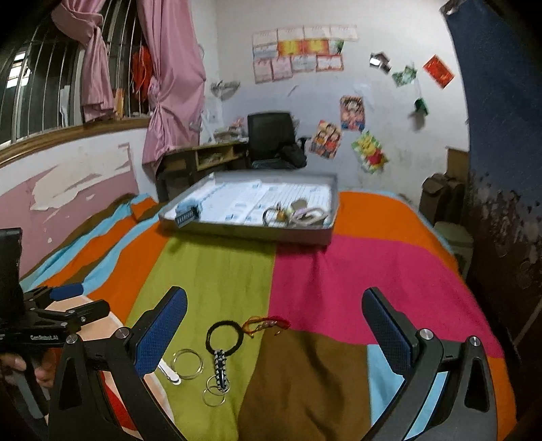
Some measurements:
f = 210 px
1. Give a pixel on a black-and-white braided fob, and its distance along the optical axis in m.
[220, 368], 0.212 meters
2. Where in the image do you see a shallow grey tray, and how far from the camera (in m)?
[251, 234], 0.331 meters
